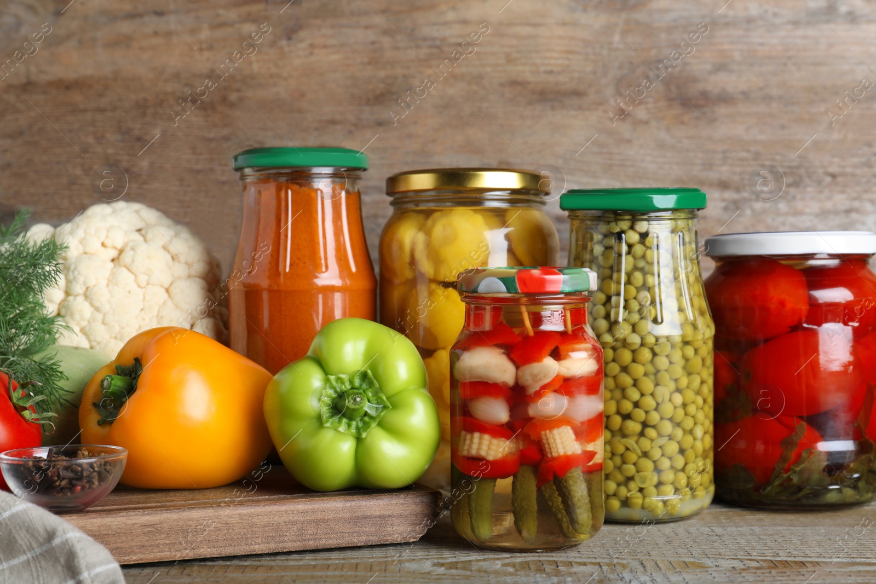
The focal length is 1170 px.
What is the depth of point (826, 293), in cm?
58.7
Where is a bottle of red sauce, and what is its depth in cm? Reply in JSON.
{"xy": [298, 251], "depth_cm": 62.3}
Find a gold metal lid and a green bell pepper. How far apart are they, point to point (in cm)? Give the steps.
Gold metal lid: at (465, 180), depth ≈ 59.1 cm
Green bell pepper: at (354, 411), depth ≈ 54.9 cm
Difference across the image ≈ 12.4 cm
Depth difference = 59.1 − 54.9 = 4.2 cm
Distance = √(difference across the image² + depth difference²) = √(12.4² + 4.2²) = 13.1 cm
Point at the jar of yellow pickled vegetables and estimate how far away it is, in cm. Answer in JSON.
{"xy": [448, 249], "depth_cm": 59.5}
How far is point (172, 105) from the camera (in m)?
0.723
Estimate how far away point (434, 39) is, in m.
0.720
